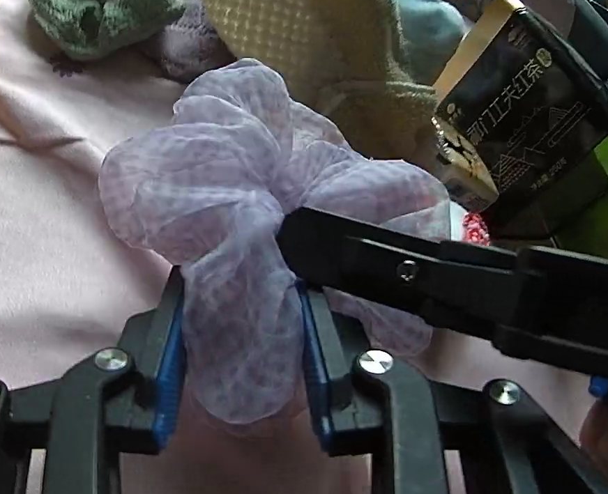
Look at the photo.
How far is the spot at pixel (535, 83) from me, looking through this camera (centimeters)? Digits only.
23.8
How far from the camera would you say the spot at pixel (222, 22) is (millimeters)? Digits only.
192
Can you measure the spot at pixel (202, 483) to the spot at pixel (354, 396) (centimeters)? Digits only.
7.3
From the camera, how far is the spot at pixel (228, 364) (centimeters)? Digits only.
10.9
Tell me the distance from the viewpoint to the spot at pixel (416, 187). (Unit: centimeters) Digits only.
12.1
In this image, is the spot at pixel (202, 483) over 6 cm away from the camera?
yes
